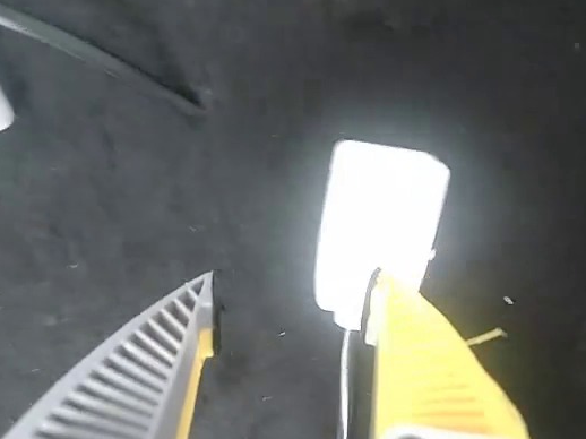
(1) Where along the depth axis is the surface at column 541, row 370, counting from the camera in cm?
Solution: The surface at column 541, row 370 is at a depth of 18.0 cm.
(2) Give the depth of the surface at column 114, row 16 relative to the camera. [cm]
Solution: The depth at the surface at column 114, row 16 is 14.6 cm.
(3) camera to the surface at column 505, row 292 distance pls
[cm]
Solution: Relative to the camera, the surface at column 505, row 292 sits at a depth of 17.3 cm.
